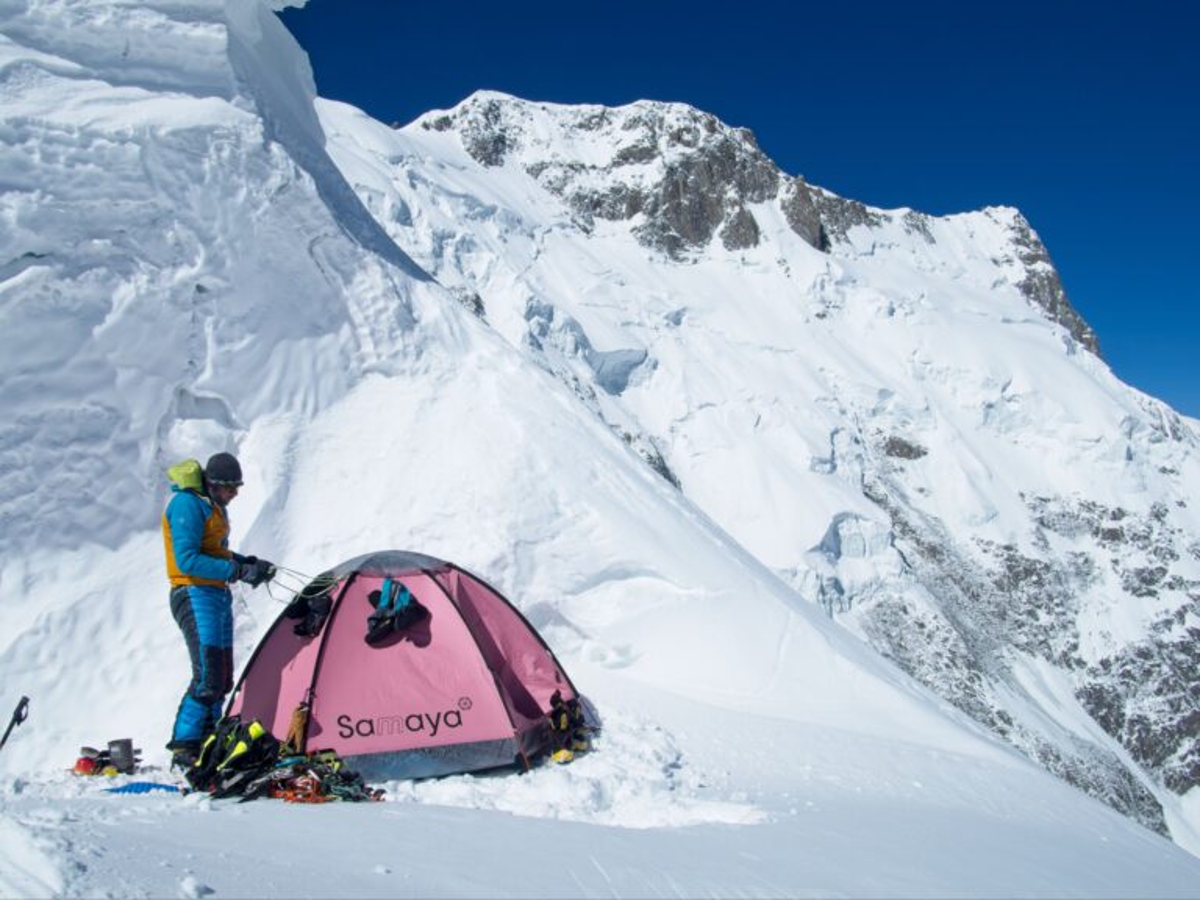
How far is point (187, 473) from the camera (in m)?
5.23
